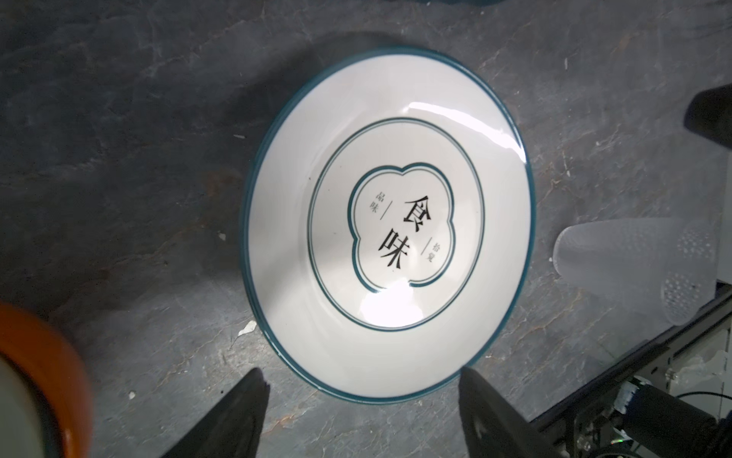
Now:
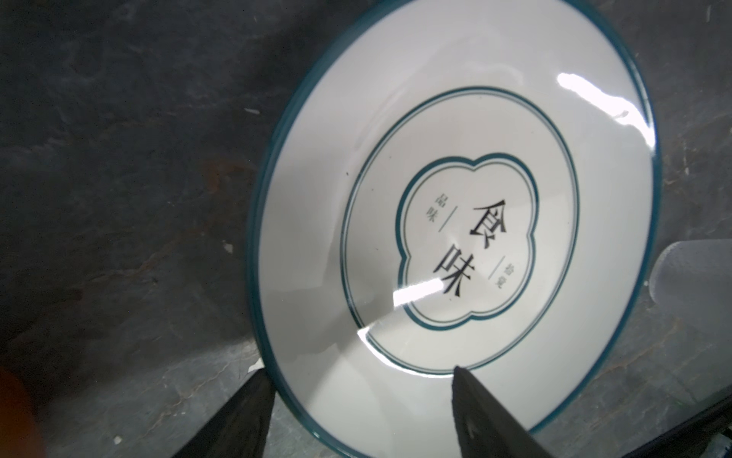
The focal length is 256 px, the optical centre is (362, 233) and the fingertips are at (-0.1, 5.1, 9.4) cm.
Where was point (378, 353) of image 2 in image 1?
[341, 313]
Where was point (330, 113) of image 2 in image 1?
[295, 138]
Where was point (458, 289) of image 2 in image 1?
[398, 263]
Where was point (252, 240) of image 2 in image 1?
[243, 229]
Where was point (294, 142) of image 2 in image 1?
[270, 157]
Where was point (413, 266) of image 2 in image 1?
[363, 246]
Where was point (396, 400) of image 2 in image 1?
[355, 348]
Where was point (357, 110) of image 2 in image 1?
[314, 135]
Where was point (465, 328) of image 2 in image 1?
[407, 293]
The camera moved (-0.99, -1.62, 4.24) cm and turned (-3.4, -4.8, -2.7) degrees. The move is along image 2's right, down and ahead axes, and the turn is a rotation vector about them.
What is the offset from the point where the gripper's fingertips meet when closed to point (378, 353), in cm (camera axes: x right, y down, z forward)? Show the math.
In image 1: (341, 313)
Lens distortion: small
Without the rotation = (341, 313) rotated by (3.4, 4.8, 2.7) degrees = (359, 296)
Disparity in y = 296 - 353 = -57 px
Pixels from centre = 296 - 233 = 63 px
Depth = (focal length * move down - pixels from centre * move ahead) / disparity = (256 * (-1.62) - 63 * 4.24) / (-57) = (-414.72 - 267.12) / (-57) = -681.84 / (-57) = 12.0 cm
Right of the camera ≈ 0.8 cm
Down from the camera ≈ 5.2 cm
Offset = (right, down, depth) - fingertips = (0.8, 5.2, 12.0) - (-0.1, 5.1, 9.4) = (0.9, 0.1, 2.6) cm
Would closing now pinch that exact spot? no
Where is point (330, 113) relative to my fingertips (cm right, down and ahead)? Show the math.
In image 1: (295, 138)
Lens distortion: small
Without the rotation = (295, 138) rotated by (3.4, 4.8, 2.7) degrees = (321, 120)
Disparity in x = 321 - 330 = -9 px, too small to triangulate
Depth by eye ≈ 8.5 cm
Right of the camera ≈ -1.1 cm
Down from the camera ≈ -3.7 cm
Offset = (right, down, depth) - fingertips = (-1.1, -3.7, 8.5) - (-0.1, 5.1, 9.4) = (-1.0, -8.8, -0.9) cm
Would closing now pinch that exact spot? no
